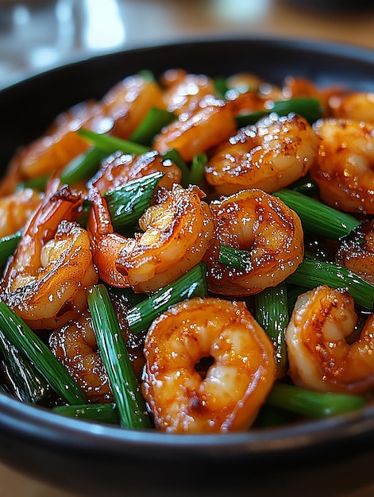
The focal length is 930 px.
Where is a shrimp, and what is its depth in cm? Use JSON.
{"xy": [223, 371], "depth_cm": 29.3}
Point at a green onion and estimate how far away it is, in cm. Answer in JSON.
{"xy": [117, 360], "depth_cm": 31.2}
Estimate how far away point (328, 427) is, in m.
0.267
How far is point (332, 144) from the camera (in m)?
0.349
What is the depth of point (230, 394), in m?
0.290
